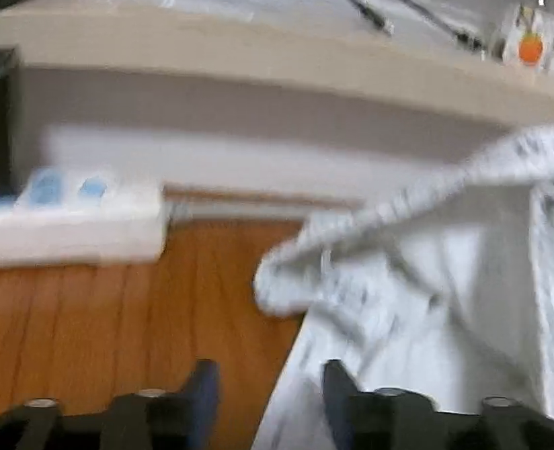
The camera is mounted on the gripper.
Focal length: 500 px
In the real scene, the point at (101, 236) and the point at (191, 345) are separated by 7.0 centimeters, point to point.
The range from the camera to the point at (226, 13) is 23.4 centimeters.
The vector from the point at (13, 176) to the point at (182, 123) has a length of 11.3 centimeters.
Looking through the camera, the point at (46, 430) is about 8.0 centimeters away.
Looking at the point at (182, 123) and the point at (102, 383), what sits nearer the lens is the point at (102, 383).
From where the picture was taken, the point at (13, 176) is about 21.0 centimeters away.
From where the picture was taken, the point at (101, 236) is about 22.9 centimeters away.
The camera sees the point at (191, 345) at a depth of 20.4 centimeters.
